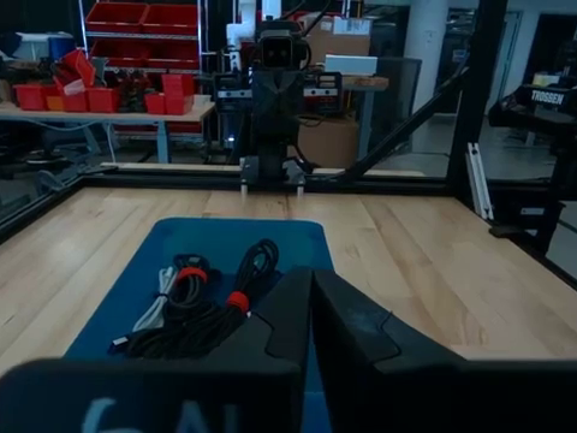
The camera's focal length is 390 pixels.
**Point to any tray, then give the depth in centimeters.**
(296,235), 45cm

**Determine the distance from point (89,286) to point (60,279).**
4cm

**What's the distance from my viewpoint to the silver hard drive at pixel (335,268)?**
not visible

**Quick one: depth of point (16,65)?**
222cm

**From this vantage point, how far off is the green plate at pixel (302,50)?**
not in the image

